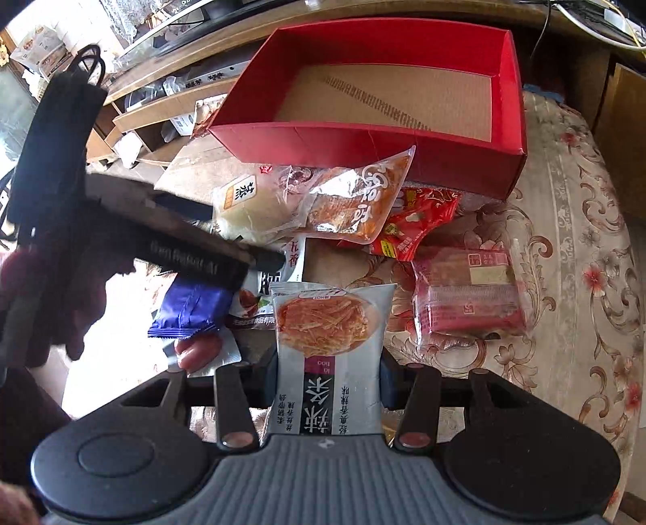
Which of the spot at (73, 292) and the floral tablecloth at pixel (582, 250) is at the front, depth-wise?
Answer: the spot at (73, 292)
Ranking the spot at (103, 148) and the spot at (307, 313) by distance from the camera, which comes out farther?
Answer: the spot at (103, 148)
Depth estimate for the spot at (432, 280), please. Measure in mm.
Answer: about 182 millimeters
